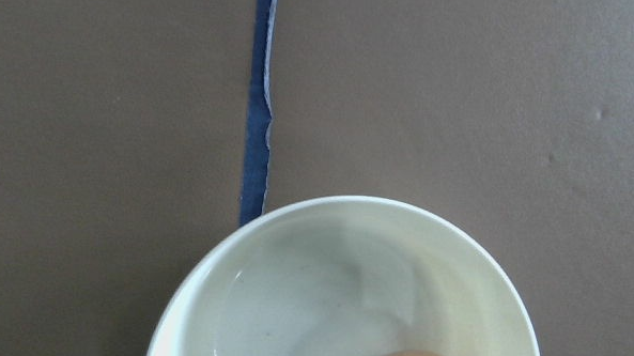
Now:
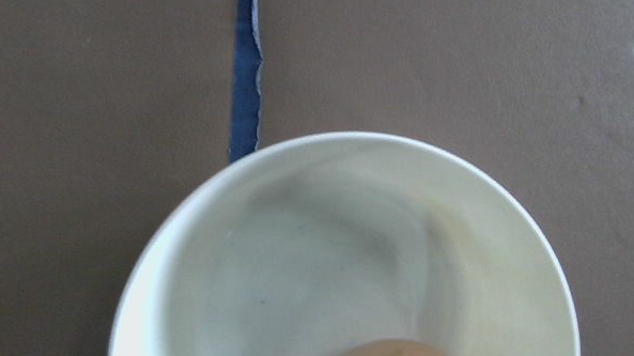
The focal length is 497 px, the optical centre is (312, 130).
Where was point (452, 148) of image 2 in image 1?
[438, 198]
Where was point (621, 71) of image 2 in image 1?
[586, 132]
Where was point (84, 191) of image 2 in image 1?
[111, 234]
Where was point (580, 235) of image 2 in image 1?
[548, 277]
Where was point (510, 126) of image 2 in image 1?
[488, 180]
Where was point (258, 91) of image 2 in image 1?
[267, 146]
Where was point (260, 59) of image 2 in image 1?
[270, 117]
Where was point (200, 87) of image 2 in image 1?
[216, 141]
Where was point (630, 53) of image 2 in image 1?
[594, 118]
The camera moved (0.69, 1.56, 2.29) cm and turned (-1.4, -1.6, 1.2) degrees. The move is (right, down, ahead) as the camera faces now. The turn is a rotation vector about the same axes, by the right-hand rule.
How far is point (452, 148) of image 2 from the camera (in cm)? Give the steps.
In image 1: (438, 198)
Lens distortion: small
Corrected for the turn = (438, 198) rotated by (1.4, 1.6, -1.2) degrees = (454, 183)
Parallax in y = 183 - 148 = 35 px
Pixels from centre = 183 - 130 = 53 px
Depth = (focal length × move down - pixels from centre × move ahead) / parallax = (497 × 1.56 - 53 × 2.29) / 35 = (775.32 - 121.37) / 35 = 653.95 / 35 = 18.7 cm
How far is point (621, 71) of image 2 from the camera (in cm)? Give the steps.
In image 1: (586, 132)
Lens distortion: small
Corrected for the turn = (586, 132) rotated by (1.4, 1.6, -1.2) degrees = (604, 114)
Parallax in y = 114 - 71 = 43 px
Pixels from centre = 114 - 130 = -16 px
Depth = (focal length × move down - pixels from centre × move ahead) / parallax = (497 × 1.56 - (-16) × 2.29) / 43 = (775.32 - (-36.64)) / 43 = 811.96 / 43 = 18.9 cm
